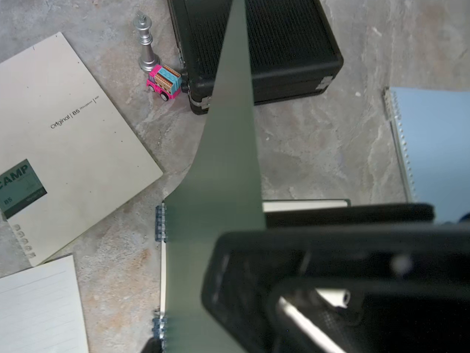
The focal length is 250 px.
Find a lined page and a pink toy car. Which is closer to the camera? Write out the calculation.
Lined page: at (1, 352), depth ≈ 27.5 cm
Pink toy car: at (164, 80), depth ≈ 33.4 cm
Compare the depths: 27.5 < 33.4
Answer: lined page
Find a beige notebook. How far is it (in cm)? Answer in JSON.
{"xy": [63, 160], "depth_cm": 33.2}
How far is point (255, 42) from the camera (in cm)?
32.4
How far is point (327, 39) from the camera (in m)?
0.332
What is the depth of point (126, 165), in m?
0.337
